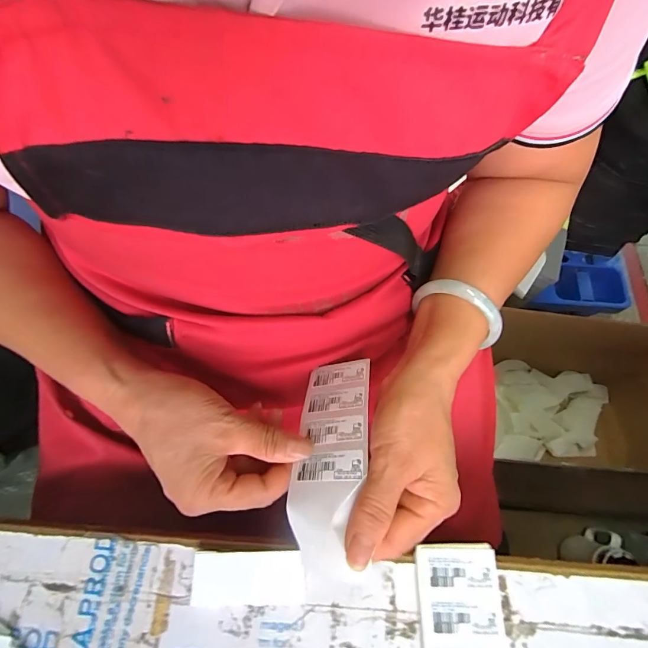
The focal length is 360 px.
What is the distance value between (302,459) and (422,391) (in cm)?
9.1

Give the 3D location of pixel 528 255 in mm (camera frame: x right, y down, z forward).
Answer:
(164, -55, 287)

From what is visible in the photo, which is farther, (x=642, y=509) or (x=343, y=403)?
(x=642, y=509)

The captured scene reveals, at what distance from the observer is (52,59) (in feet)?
0.409

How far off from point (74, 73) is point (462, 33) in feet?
0.494

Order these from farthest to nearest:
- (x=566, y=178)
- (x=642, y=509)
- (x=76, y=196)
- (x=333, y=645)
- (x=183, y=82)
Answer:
(x=642, y=509) → (x=566, y=178) → (x=333, y=645) → (x=76, y=196) → (x=183, y=82)

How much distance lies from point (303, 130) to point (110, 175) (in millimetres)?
87

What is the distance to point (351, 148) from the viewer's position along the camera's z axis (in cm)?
17.6

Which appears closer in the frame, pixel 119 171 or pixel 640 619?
pixel 119 171

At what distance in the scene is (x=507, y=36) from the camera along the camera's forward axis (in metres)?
0.149

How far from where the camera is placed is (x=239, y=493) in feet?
0.724

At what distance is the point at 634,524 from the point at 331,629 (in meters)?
0.881

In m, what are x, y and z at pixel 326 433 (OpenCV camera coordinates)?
(0.002, 0.076, 0.250)

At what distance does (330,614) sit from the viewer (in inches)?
9.81

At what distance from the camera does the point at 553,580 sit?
10.05 inches

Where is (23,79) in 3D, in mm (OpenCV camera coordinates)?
(-105, -85, 124)

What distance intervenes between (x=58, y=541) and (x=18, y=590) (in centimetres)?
3.7

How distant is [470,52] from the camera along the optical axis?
15.2cm

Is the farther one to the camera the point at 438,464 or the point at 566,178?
the point at 566,178

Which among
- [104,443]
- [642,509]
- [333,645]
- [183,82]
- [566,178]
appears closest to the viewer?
[183,82]

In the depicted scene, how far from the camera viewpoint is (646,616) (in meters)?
0.247

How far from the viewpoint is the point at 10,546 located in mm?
261

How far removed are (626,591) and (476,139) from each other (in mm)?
326
